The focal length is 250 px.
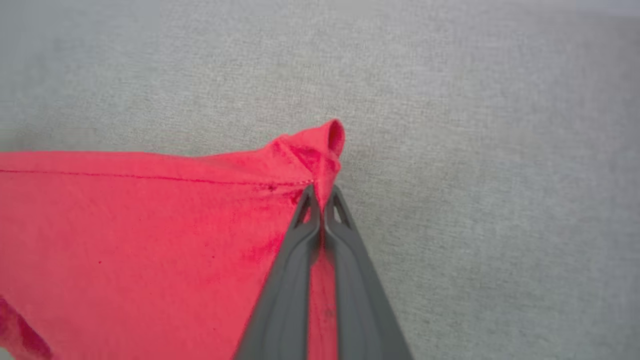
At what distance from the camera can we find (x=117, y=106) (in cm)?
22.8

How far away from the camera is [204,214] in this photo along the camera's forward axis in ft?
0.598

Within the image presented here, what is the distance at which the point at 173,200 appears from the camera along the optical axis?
0.620ft

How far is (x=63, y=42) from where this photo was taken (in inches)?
10.84

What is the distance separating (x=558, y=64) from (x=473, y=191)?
136 mm

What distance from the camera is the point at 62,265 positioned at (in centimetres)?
19.0

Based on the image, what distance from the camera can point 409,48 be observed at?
0.207 meters

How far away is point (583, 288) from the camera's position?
0.148 m

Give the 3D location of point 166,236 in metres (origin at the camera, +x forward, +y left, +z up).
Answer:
(0.184, 0.117, -0.046)

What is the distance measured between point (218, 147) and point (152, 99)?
9.0 centimetres

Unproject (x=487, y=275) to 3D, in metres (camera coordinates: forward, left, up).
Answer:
(0.155, -0.110, -0.065)

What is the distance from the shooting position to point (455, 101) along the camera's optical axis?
0.615 feet

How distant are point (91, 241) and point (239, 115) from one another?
159mm

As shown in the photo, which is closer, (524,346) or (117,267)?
(524,346)

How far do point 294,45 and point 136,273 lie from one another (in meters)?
0.231

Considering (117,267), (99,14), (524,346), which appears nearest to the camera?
(524,346)

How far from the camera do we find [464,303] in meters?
0.154

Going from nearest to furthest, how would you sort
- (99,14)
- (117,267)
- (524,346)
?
(524,346)
(117,267)
(99,14)

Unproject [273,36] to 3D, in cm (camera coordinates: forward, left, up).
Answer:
(22.9, 4.3, 13.3)

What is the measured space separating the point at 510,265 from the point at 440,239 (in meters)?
0.047

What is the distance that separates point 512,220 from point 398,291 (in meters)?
0.091

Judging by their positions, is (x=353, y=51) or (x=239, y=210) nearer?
(x=239, y=210)
